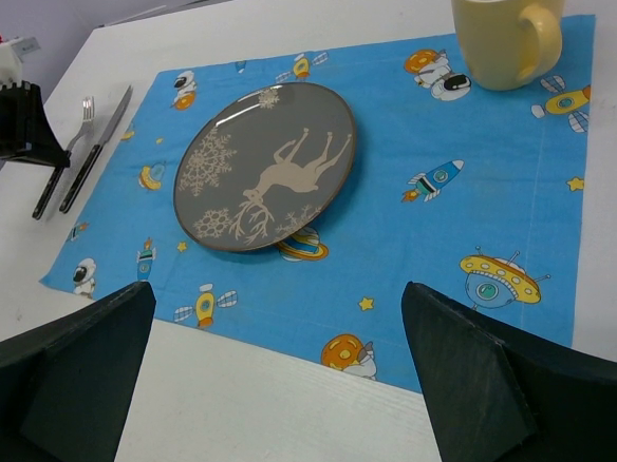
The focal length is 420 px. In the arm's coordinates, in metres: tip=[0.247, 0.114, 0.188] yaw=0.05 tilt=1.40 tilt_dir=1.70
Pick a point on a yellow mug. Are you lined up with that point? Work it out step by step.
Yellow mug: pixel (507, 19)
Going straight down, the gripper lands at: (389, 383)
Gap right in the image ~ 0.135 m
Gap up in the image ~ 0.230 m
Image right, in the arm's axes = (cos(yaw), sin(yaw)) = (cos(0.05), sin(0.05)) = (0.999, 0.050)
Image up, in the arm's axes = (-sin(yaw), cos(yaw)) = (-0.050, 0.999)
Move = gap right * image right + gap up * image up = 0.135 * (0.999, 0.050) + 0.230 * (-0.050, 0.999) = (0.123, 0.237) m
Goal = tip + move = (0.247, 0.114) + (0.123, 0.237) = (0.370, 0.351) m
Length of the move = sqrt(0.123**2 + 0.237**2) = 0.267 m
Lined up (within 0.02 m)? 0.267 >= 0.02, so no
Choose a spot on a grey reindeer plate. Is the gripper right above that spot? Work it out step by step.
Grey reindeer plate: pixel (270, 161)
Going straight down, the gripper lands at: (389, 383)
Gap right in the image ~ -0.094 m
Gap up in the image ~ 0.233 m
Image right, in the arm's axes = (cos(yaw), sin(yaw)) = (cos(0.05), sin(0.05)) = (0.999, 0.050)
Image up, in the arm's axes = (-sin(yaw), cos(yaw)) = (-0.050, 0.999)
Move = gap right * image right + gap up * image up = -0.094 * (0.999, 0.050) + 0.233 * (-0.050, 0.999) = (-0.106, 0.228) m
Goal = tip + move = (0.247, 0.114) + (-0.106, 0.228) = (0.141, 0.342) m
Length of the move = sqrt((-0.106)**2 + 0.228**2) = 0.251 m
Lined up (within 0.02 m)? 0.251 >= 0.02, so no
